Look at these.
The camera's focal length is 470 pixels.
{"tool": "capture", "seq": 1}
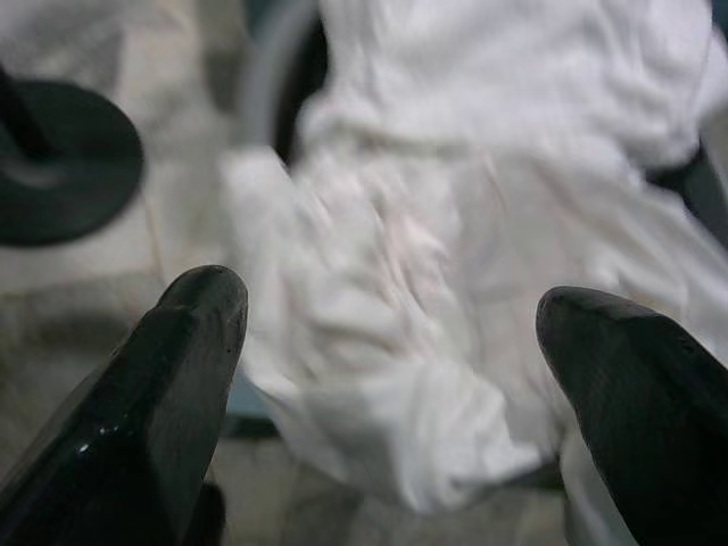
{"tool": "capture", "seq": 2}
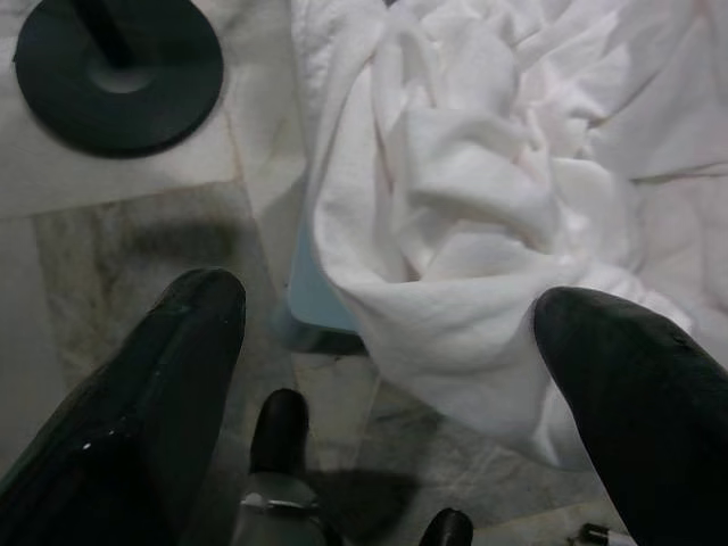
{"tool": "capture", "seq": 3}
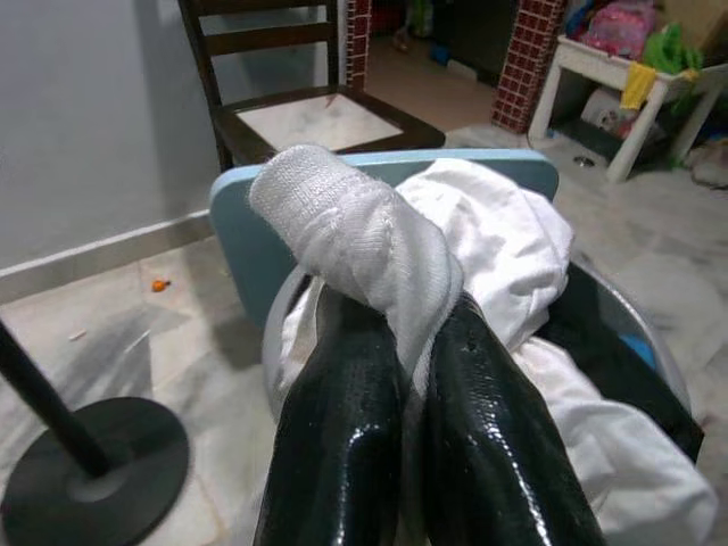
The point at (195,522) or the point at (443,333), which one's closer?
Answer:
The point at (443,333).
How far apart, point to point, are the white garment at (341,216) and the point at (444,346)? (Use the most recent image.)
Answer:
0.026 m.
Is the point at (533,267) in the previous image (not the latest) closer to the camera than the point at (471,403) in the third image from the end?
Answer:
Yes.
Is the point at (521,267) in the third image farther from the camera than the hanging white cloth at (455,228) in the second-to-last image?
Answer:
Yes.
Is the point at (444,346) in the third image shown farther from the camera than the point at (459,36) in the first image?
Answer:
No.
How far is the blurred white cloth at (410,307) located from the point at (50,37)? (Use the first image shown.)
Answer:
1.002 m.
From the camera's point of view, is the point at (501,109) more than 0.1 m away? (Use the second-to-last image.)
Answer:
Yes.
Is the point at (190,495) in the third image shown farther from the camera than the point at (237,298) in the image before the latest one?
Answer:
Yes.
